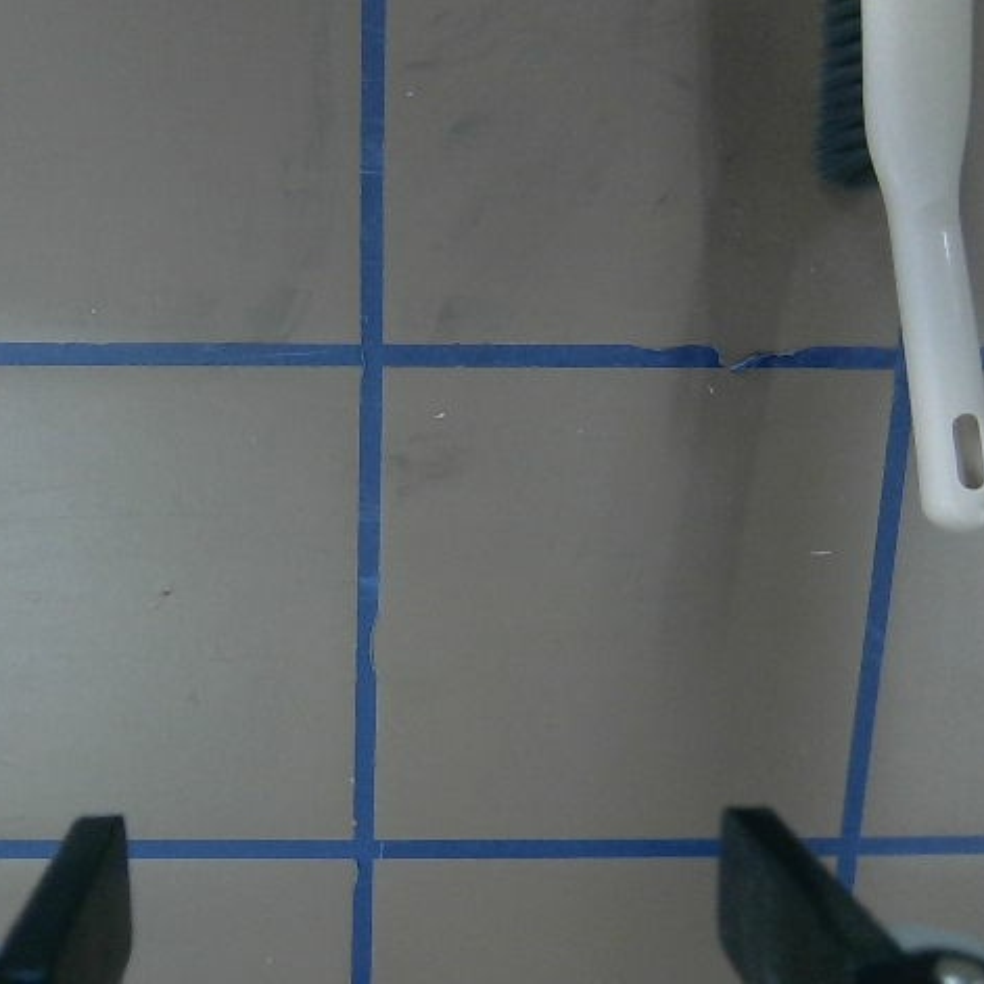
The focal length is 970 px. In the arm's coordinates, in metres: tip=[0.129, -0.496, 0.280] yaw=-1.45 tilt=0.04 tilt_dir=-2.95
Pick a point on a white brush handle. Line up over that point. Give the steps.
White brush handle: at (916, 21)
Going straight down, the gripper lands at: (373, 527)
Gap right in the image ~ 0.199 m
Gap up in the image ~ 0.196 m
Image right, in the arm's axes = (cos(yaw), sin(yaw)) = (cos(-1.45), sin(-1.45)) = (0.121, -0.993)
Image up, in the arm's axes = (-sin(yaw), cos(yaw)) = (0.993, 0.121)
Move = gap right * image right + gap up * image up = 0.199 * (0.121, -0.993) + 0.196 * (0.993, 0.121) = (0.219, -0.174) m
New position = tip + move = (0.129, -0.496) + (0.219, -0.174) = (0.348, -0.670) m
Length of the move = sqrt(0.219**2 + (-0.174)**2) = 0.280 m
Lined up to begin with (within 0.02 m)? 0.280 >= 0.02, so no
